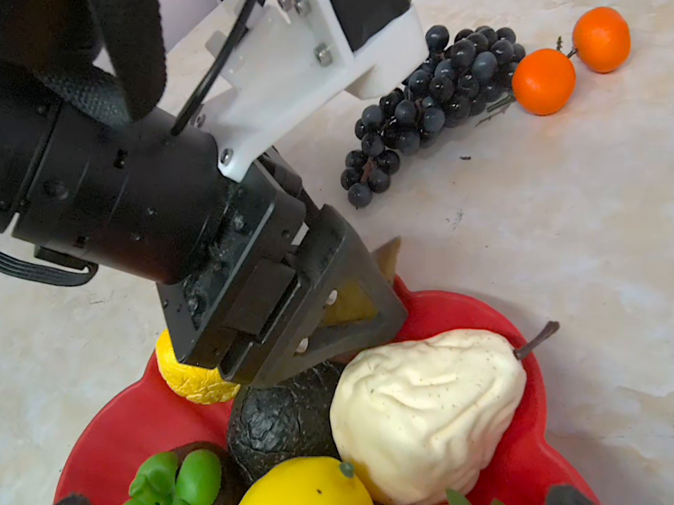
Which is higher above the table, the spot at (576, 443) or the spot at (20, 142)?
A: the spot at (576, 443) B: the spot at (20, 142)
B
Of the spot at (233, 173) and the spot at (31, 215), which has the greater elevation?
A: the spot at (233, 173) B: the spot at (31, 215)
B
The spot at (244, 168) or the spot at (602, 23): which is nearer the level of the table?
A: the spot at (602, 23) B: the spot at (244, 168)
A
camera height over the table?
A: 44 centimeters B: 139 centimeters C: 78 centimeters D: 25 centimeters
D
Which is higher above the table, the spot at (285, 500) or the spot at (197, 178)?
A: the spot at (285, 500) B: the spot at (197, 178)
B
